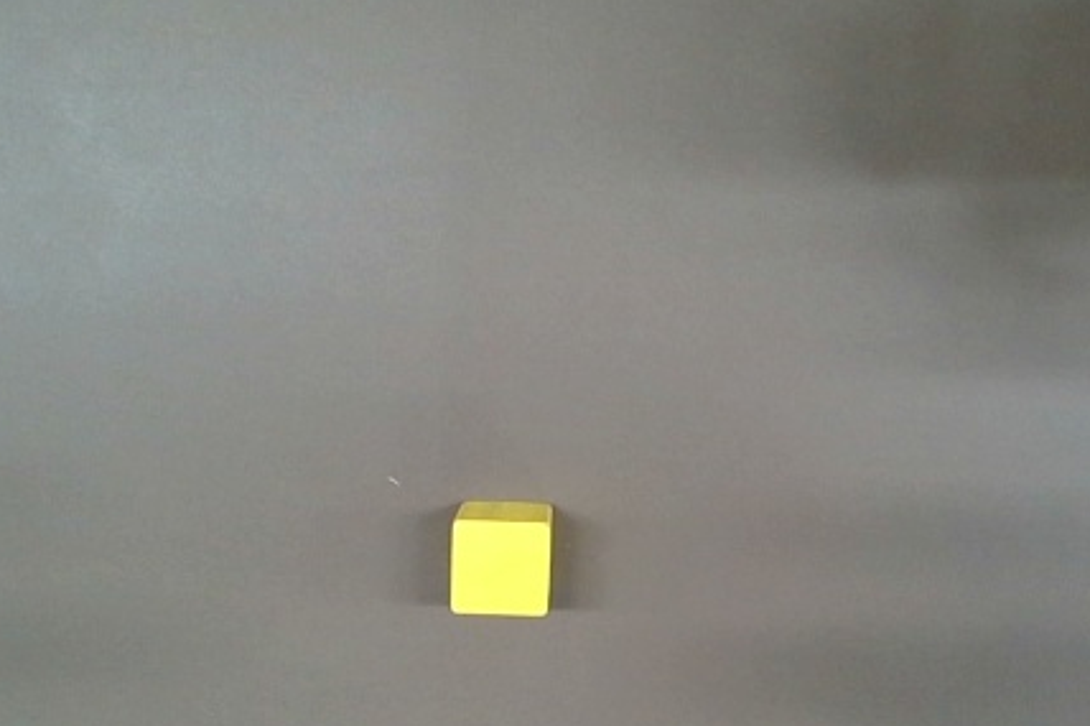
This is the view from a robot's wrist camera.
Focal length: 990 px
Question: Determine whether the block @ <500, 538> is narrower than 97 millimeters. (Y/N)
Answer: Y

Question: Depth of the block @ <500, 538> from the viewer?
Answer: 495 millimeters

